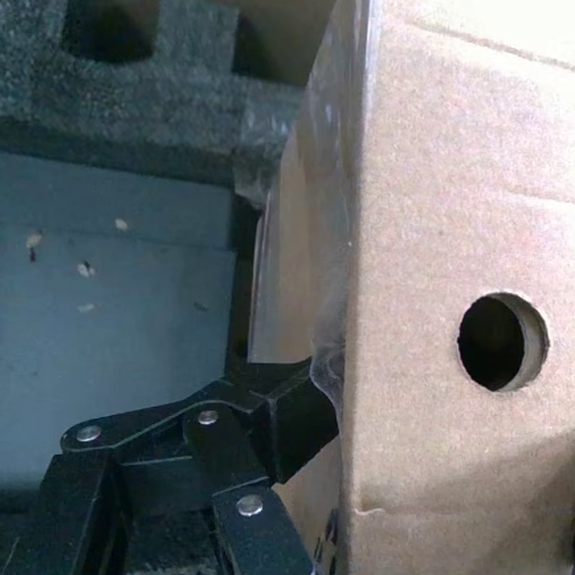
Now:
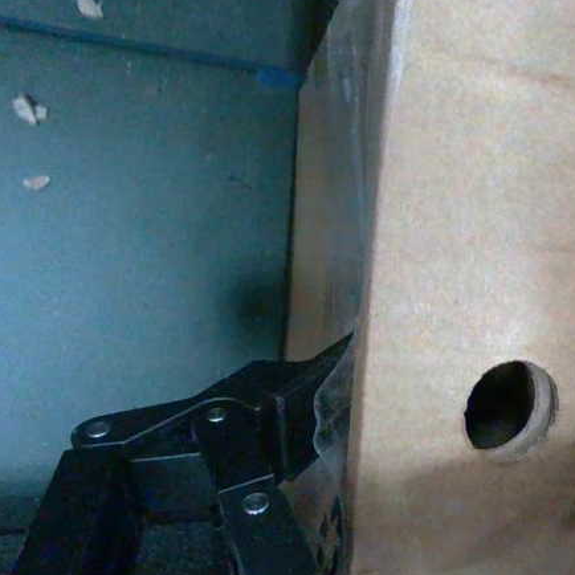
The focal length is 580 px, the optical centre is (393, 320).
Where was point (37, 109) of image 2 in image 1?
[90, 269]
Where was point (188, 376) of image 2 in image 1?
hidden
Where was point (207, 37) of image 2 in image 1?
[184, 230]
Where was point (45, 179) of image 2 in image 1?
[91, 306]
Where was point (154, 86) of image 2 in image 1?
[154, 256]
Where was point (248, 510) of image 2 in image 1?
on the gripper
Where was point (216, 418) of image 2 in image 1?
on the gripper
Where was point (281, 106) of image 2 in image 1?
[226, 264]
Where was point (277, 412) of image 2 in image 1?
on the gripper
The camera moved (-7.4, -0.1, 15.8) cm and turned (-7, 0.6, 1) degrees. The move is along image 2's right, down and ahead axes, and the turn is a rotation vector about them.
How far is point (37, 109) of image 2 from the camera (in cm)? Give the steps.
Match in image 1: (90, 269)
Lens distortion: small
Without the rotation = (90, 269) rotated by (7, -0.6, -1) degrees = (75, 201)
Parallax in y = 201 - 109 = 92 px
Pixels from centre = 201 - 320 = -119 px
Depth = (focal length · move down - pixels from centre · move ahead) / parallax = (580 · (-0.1) - (-119) · 15.8) / 92 = (-58 - (-1880.2)) / 92 = 1822.2 / 92 = 19.8 cm
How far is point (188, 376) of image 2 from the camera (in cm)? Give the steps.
Match in image 1: hidden, so can't triangulate
Depth by eye ≈ 23.1 cm
